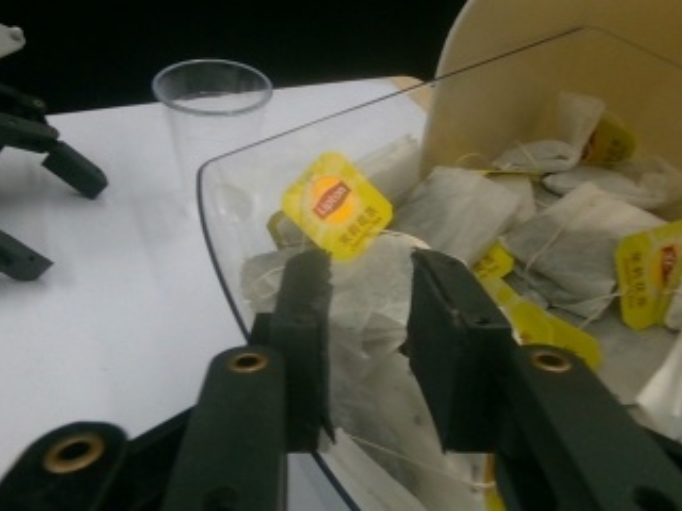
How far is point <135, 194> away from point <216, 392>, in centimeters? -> It's about 31.8 centimeters.
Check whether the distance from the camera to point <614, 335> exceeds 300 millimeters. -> nope
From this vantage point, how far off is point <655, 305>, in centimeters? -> The depth is 14.2 centimeters.
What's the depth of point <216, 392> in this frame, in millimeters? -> Point <216, 392> sits about 62 millimeters away.
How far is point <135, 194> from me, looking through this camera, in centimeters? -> 34.2 centimeters.
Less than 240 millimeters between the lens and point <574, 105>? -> yep
